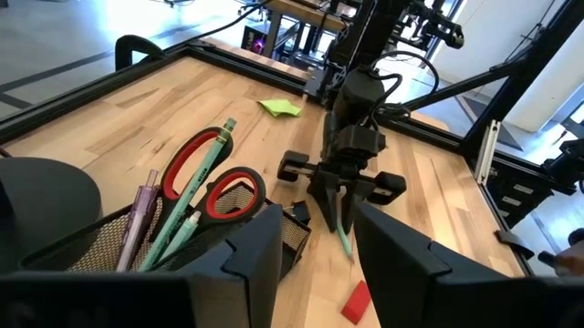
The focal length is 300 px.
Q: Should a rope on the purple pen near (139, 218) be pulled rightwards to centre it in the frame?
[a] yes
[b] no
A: [a] yes
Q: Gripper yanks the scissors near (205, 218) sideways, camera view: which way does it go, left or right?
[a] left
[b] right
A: [b] right
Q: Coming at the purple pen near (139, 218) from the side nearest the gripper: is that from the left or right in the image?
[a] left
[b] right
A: [b] right
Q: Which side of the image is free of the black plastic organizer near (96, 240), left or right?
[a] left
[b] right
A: [b] right
